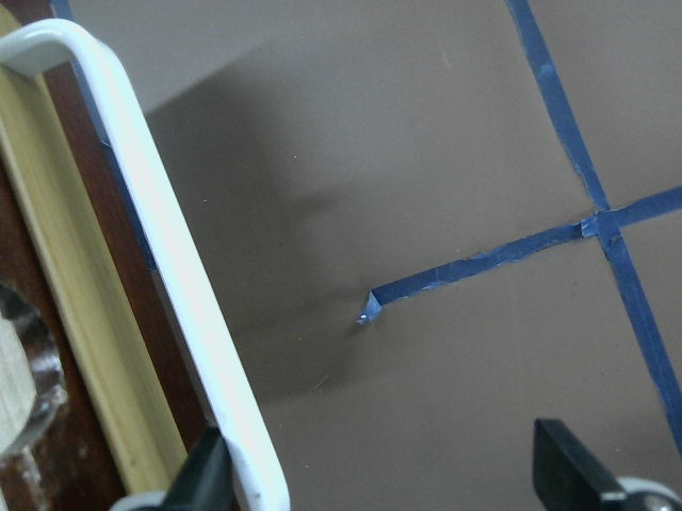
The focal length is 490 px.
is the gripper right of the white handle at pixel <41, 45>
Yes
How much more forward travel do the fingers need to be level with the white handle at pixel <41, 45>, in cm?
Looks like 1.4 cm.
